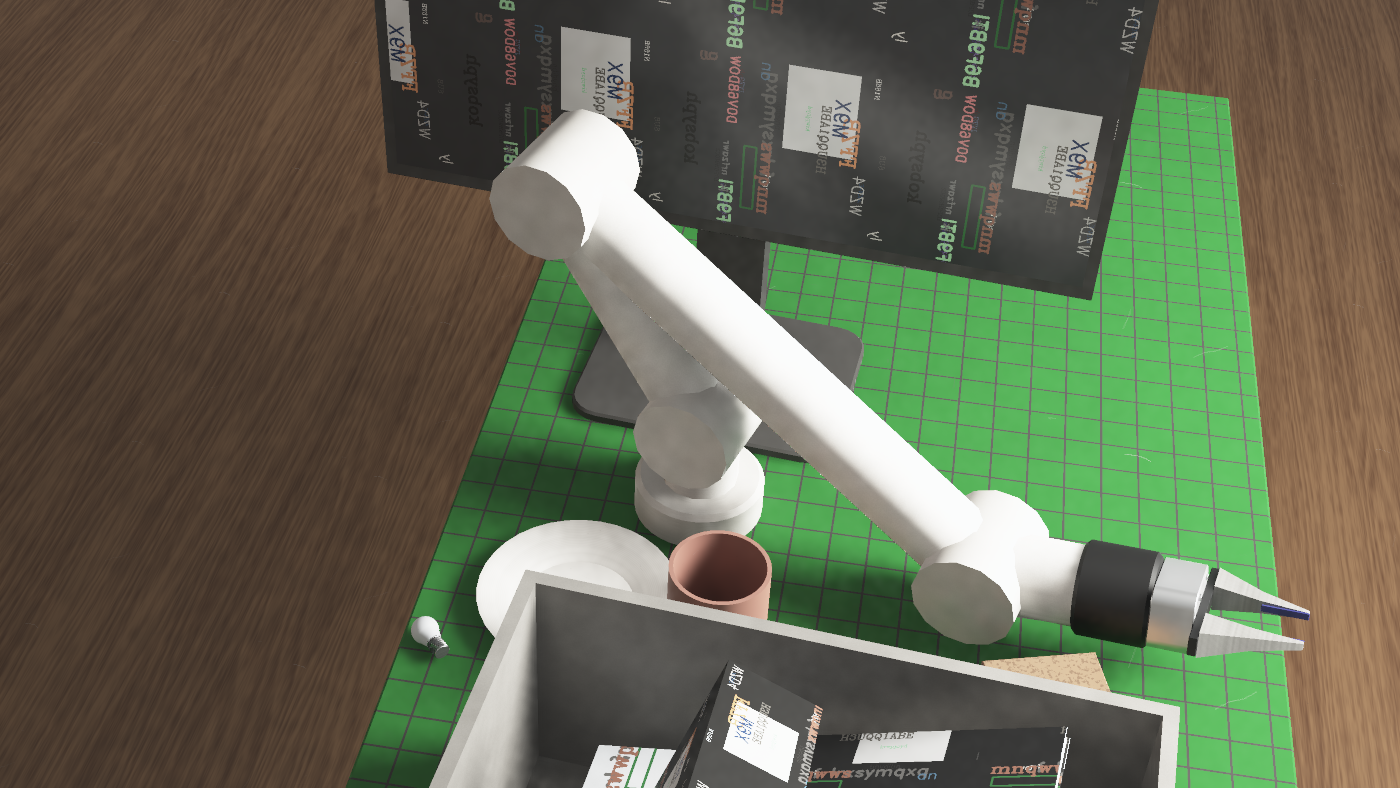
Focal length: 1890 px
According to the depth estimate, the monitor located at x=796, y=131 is 5 feet from the camera.
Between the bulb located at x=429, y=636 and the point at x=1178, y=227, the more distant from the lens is the point at x=1178, y=227.
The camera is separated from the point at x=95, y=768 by 7 feet.
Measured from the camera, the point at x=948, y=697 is 4 feet away.
